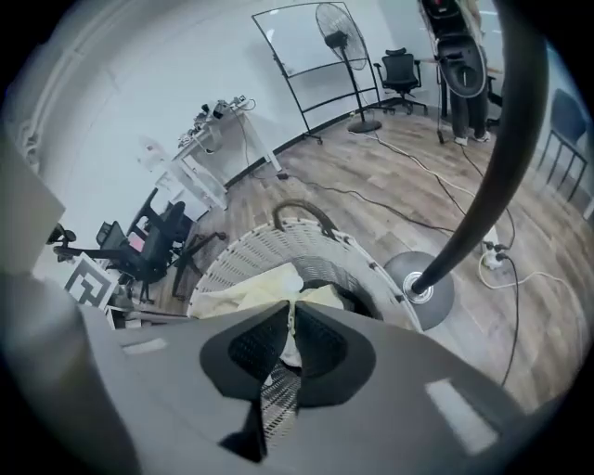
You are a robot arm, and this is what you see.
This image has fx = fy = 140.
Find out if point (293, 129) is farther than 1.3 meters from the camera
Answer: Yes
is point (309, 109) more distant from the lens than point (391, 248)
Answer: Yes
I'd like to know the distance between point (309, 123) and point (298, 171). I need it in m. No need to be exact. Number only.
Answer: 1.1
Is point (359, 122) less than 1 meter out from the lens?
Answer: No
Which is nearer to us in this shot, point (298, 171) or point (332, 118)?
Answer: point (298, 171)
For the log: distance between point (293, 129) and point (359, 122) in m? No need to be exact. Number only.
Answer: 0.9
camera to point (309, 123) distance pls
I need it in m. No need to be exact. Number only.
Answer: 1.7
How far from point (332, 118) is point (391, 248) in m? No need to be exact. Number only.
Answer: 2.2
